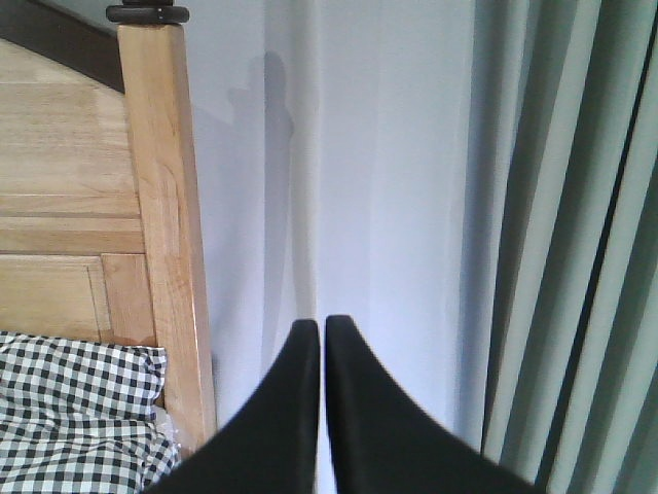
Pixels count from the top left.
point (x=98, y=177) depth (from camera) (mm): 668
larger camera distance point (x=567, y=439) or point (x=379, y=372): point (x=567, y=439)
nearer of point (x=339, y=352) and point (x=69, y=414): point (x=339, y=352)
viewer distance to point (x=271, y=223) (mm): 819
